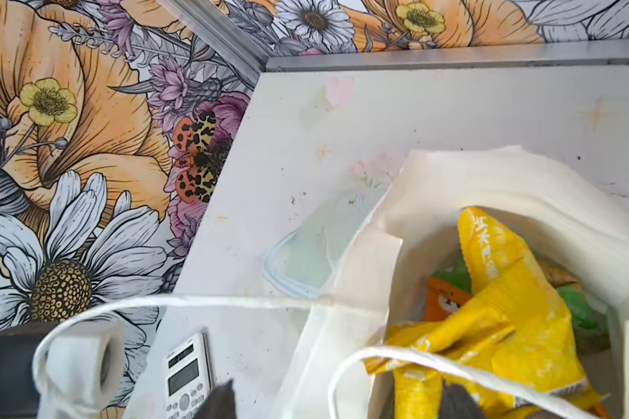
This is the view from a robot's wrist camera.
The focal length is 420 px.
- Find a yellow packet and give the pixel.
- (513, 329)
